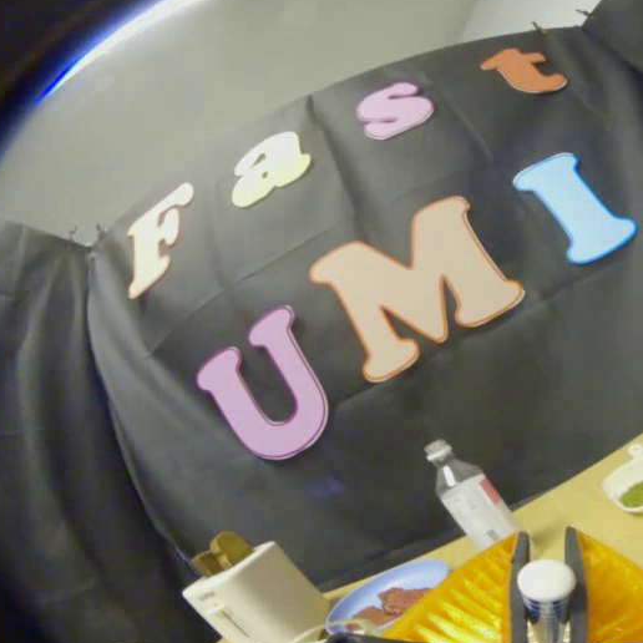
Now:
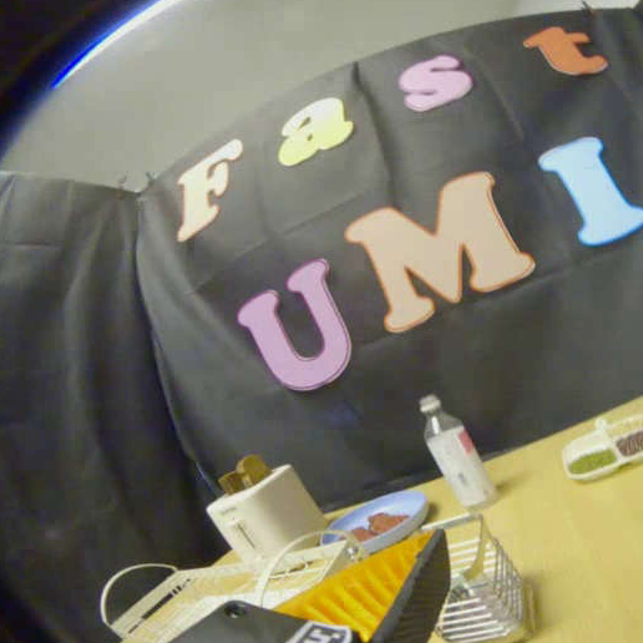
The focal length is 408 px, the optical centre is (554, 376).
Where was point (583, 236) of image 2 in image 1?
[572, 254]
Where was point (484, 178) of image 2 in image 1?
[457, 204]
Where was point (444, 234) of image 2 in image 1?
[421, 267]
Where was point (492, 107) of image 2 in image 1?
[457, 130]
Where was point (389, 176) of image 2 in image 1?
[353, 209]
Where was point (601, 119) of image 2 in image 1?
[570, 133]
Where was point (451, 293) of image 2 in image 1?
[436, 331]
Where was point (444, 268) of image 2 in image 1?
[425, 304]
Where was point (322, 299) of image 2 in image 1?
[289, 352]
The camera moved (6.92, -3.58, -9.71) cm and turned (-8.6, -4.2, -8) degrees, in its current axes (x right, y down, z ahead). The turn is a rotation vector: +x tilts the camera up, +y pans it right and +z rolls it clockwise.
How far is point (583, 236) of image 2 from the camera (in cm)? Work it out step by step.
Same point in image 1: (572, 254)
Lens distortion: too large to triangulate
Estimated depth ≈ 81.1 cm
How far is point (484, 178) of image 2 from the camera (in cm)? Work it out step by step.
Same point in image 1: (457, 204)
Lens distortion: too large to triangulate
Estimated depth ≈ 79.8 cm
